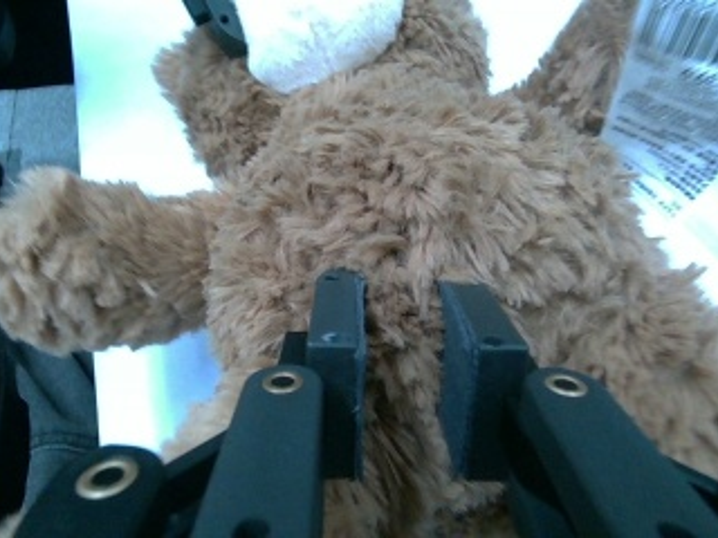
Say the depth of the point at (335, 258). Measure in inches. I'd estimate 4.0 inches.
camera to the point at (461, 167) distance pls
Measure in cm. Estimated at 10.4 centimetres.
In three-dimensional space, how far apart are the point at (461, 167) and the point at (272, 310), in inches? About 2.0 inches apart.
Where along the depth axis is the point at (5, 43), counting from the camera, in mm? It's roughly 335 millimetres from the lens.
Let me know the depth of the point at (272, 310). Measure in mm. Close to 100 millimetres.
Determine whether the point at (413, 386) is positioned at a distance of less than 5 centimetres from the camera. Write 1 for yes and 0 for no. 0
